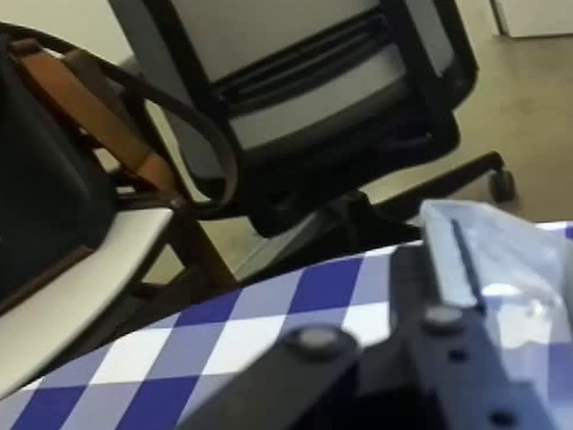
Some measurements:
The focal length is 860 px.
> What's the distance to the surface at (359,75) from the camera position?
approximately 130.3 centimeters
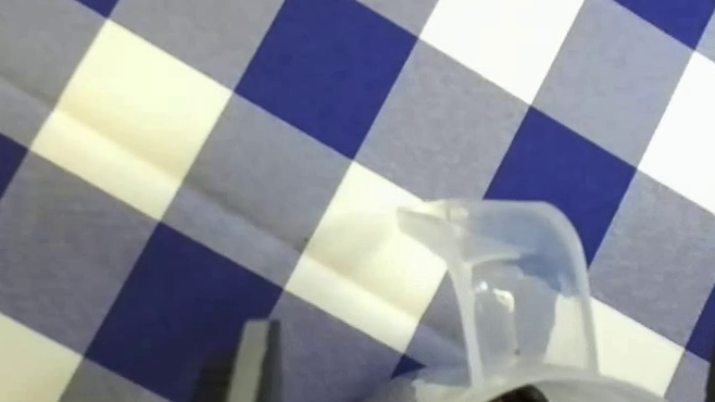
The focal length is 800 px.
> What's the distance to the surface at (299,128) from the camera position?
approximately 23.6 centimeters
